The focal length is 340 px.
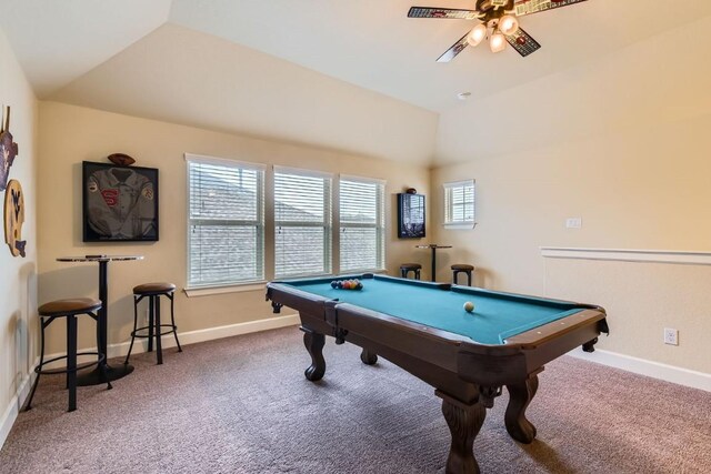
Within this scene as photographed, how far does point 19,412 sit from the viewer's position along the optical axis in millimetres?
2348

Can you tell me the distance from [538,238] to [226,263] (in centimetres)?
398

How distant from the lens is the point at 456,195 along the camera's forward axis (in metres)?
5.59

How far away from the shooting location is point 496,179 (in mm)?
4902

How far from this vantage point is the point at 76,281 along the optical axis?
127 inches

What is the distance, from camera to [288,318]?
454 cm

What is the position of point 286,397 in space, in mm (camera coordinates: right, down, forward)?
(-529, 1228, 2572)

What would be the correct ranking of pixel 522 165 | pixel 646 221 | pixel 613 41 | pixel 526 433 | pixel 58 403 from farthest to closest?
pixel 522 165 → pixel 646 221 → pixel 613 41 → pixel 58 403 → pixel 526 433

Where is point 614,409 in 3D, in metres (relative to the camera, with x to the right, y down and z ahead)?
(1.88, 1.25, 2.45)

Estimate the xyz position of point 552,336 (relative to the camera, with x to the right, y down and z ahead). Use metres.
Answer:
(0.88, 0.45, 1.51)

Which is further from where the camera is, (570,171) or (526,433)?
(570,171)

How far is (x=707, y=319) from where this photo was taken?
284 cm

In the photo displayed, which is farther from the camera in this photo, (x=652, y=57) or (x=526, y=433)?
(x=652, y=57)

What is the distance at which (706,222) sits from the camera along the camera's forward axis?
3.12m

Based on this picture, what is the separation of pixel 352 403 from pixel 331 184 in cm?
311

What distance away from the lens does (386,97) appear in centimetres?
431

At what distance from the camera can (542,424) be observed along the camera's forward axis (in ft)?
7.29

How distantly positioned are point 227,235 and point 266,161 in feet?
3.48

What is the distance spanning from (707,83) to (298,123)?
399 cm

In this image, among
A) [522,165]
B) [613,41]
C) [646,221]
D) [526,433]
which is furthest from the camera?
[522,165]

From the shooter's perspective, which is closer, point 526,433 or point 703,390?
point 526,433

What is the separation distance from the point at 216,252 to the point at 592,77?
4.46 meters

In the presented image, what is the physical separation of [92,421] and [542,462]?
2.81 metres
